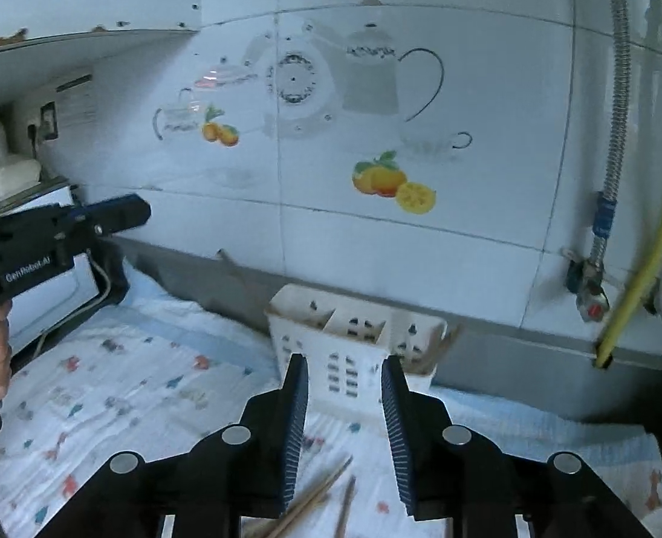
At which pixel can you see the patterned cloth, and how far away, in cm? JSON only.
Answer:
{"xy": [130, 394], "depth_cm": 46.1}

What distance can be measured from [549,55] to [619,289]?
275 millimetres

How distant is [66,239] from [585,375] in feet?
1.752

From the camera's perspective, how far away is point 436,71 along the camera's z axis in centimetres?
33.3

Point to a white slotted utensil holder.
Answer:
(354, 340)

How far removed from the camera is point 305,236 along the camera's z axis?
0.493 meters

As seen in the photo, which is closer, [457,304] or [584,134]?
[584,134]

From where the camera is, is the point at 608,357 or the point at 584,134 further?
the point at 608,357

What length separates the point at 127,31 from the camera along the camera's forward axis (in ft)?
1.029

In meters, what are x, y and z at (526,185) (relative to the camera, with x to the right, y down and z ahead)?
(0.206, -0.089, 0.348)

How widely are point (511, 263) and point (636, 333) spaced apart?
0.664 feet

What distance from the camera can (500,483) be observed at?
0.197 feet

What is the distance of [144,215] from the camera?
21.8cm

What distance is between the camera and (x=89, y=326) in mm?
589

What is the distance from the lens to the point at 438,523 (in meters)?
0.310

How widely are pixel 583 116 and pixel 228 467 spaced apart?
402 mm

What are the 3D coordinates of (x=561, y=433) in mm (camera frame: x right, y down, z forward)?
(305, 219, 390)

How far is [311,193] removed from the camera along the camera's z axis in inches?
18.04

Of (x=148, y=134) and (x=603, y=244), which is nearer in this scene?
(x=603, y=244)

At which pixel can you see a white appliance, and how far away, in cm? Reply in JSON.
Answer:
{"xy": [57, 297], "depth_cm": 57.7}
